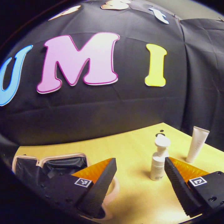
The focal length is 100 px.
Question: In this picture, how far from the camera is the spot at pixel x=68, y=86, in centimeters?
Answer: About 38.7 centimeters from the camera.

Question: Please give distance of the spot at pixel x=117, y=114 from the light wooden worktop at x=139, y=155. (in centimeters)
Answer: That's roughly 24.1 centimeters.

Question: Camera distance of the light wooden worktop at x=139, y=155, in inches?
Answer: Roughly 14.9 inches.

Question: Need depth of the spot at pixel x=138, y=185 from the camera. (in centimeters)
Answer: 22.9 centimeters or so.

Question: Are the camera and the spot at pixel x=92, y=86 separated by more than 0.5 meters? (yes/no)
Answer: no

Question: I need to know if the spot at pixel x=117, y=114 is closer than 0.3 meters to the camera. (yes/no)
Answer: no

